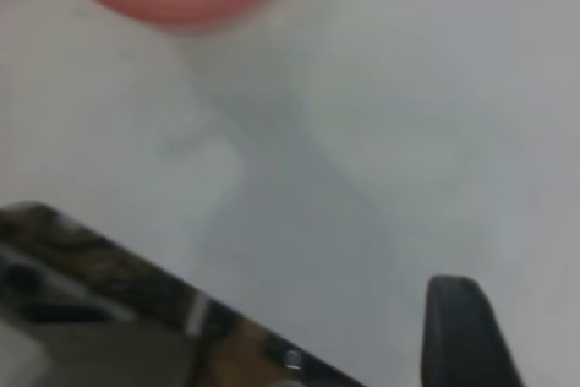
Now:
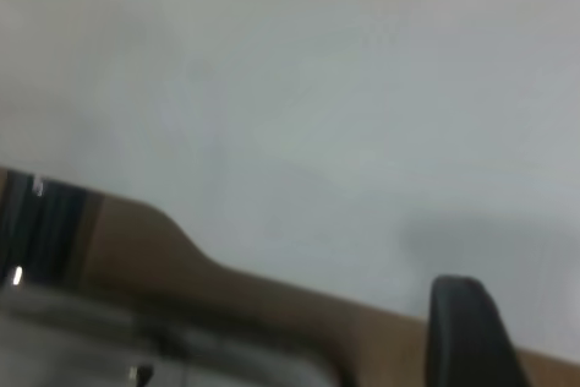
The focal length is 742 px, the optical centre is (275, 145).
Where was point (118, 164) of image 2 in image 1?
[400, 365]
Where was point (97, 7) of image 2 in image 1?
[399, 170]
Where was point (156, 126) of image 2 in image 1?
hidden
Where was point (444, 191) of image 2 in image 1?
out of view
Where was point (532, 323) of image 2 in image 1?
out of view
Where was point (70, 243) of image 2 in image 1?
hidden
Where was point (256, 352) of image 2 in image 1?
out of view
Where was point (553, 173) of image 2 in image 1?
out of view
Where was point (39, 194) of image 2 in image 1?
hidden
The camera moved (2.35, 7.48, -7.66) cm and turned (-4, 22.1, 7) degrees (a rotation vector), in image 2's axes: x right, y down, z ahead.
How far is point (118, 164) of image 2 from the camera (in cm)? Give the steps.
Same point in image 1: (400, 365)
Lens distortion: small
Without the rotation = (400, 365) rotated by (4, -22.1, -7) degrees = (134, 311)
Parallax in y = 311 − 164 = 147 px
Pixels from centre = 311 − 145 = 166 px
Depth = (focal length × move down − pixels from centre × move ahead) ÷ parallax = (742 × 7.48 − 166 × (-7.66)) ÷ 147 = (5550.16 − (-1271.56)) ÷ 147 = 6821.72 ÷ 147 = 46.4 cm
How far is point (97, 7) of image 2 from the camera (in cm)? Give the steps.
Same point in image 1: (399, 170)
Lens distortion: small
Without the rotation = (399, 170) rotated by (4, -22.1, -7) degrees = (108, 120)
Parallax in y = 120 − 7 = 113 px
Pixels from centre = 120 − 145 = -25 px
Depth = (focal length × move down − pixels from centre × move ahead) ÷ parallax = (742 × 7.48 − (-25) × (-7.66)) ÷ 113 = (5550.16 − 191.5) ÷ 113 = 5358.66 ÷ 113 = 47.4 cm
